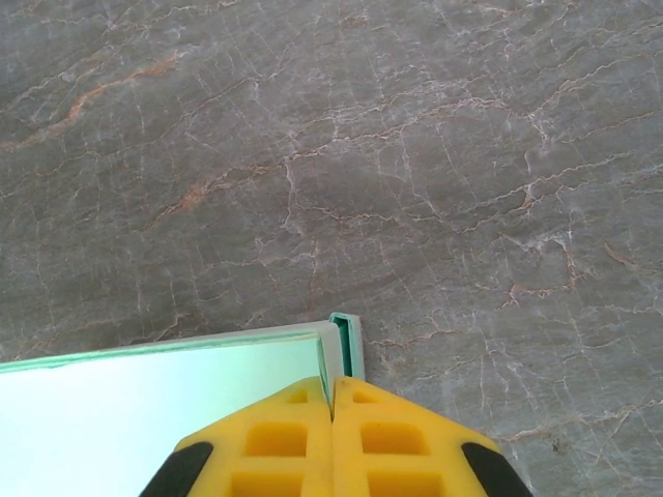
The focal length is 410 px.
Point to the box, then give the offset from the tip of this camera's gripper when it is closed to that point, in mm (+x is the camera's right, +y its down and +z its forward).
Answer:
[155, 405], offset (-48, 7, 13)

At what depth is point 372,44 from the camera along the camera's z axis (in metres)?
0.26

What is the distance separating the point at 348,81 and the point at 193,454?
0.24 meters

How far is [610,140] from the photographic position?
0.736 feet

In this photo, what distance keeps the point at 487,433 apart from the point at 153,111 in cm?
27.6

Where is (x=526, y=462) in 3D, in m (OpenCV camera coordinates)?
(0.093, 0.106, 0.195)

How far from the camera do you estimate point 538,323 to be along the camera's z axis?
0.21 meters

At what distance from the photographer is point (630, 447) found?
0.627 feet

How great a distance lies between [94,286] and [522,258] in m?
0.25

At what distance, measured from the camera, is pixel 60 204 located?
0.26 meters

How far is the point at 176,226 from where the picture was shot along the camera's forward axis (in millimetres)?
247

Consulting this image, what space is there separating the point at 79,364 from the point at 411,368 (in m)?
0.15

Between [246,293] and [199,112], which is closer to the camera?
[246,293]

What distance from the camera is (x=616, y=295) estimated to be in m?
0.21

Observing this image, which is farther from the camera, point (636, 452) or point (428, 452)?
point (636, 452)

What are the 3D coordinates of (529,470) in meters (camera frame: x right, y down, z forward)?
(0.094, 0.109, 0.194)

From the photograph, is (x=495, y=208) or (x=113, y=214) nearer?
(x=495, y=208)

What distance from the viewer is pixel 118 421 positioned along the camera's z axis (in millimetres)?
108
